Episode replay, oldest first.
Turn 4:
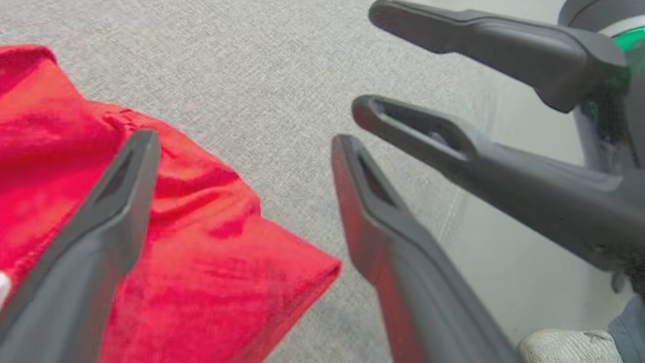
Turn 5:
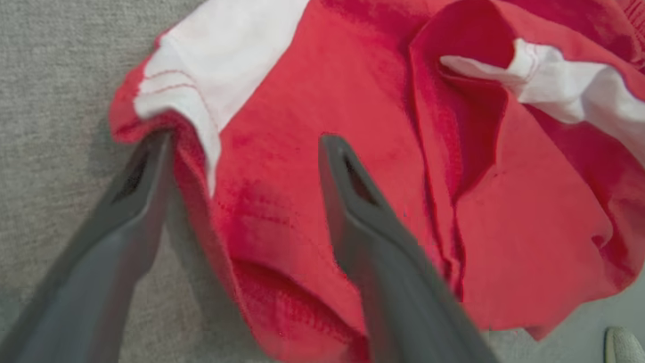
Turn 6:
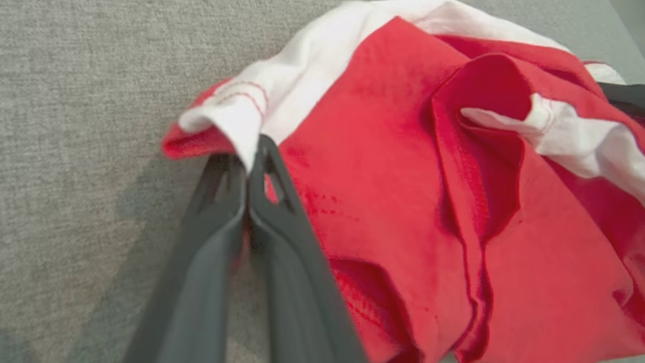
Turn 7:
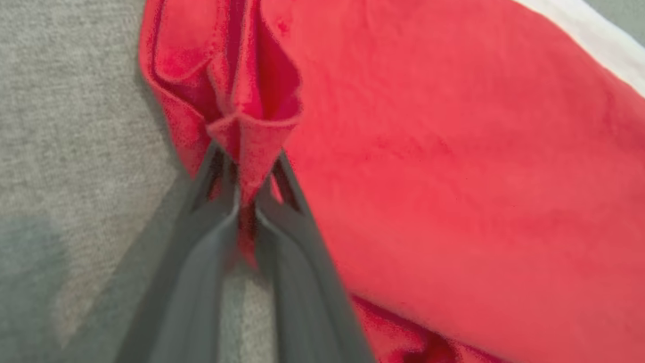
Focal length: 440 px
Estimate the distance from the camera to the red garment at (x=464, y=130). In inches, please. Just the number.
5.7
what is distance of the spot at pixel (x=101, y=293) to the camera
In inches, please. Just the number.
3.2
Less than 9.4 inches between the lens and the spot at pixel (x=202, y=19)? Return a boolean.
True
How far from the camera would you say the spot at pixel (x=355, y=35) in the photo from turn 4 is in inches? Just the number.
13.2
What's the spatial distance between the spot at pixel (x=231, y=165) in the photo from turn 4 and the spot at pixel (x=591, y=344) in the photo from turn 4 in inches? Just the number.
25.1
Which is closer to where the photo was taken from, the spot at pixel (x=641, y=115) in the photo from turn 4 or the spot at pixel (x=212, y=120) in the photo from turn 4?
spot at pixel (x=641, y=115) in the photo from turn 4
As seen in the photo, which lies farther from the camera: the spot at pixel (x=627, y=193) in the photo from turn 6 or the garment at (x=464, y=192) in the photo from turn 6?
spot at pixel (x=627, y=193) in the photo from turn 6
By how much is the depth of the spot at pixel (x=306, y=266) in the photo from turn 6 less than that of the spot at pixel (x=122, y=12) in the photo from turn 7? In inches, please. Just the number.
1.0
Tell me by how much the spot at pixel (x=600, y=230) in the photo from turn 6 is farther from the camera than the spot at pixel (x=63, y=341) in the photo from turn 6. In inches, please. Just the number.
5.1
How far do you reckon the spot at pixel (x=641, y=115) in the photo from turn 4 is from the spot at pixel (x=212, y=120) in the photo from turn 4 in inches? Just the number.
6.7
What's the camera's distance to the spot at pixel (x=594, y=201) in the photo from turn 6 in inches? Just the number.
9.5
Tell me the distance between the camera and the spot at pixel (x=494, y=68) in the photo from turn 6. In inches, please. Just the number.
6.8
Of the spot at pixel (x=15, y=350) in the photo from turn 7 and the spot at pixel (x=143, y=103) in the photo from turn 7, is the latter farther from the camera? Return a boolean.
True
